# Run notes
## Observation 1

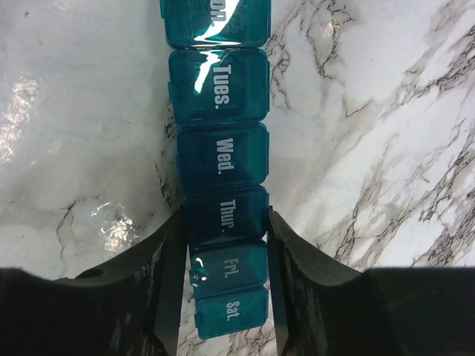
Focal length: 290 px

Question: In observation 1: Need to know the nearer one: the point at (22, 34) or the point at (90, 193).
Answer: The point at (22, 34).

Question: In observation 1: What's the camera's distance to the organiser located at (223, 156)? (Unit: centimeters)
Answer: 12.2 cm.

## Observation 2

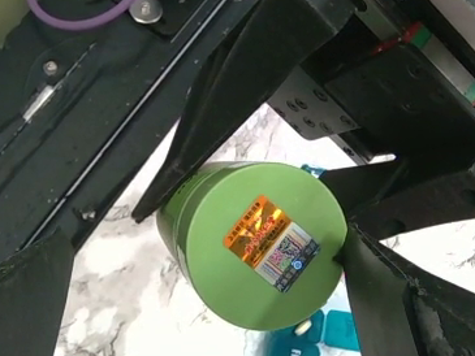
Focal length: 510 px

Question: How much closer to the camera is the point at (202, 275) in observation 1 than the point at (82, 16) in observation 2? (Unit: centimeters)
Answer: 31.8 cm.

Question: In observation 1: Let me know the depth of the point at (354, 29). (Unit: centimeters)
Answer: 14.4 cm.

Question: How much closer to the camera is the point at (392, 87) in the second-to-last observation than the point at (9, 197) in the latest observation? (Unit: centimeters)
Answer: 23.8 cm.

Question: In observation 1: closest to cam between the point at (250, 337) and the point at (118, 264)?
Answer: The point at (118, 264).

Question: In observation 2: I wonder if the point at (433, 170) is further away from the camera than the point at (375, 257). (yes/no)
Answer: Yes.

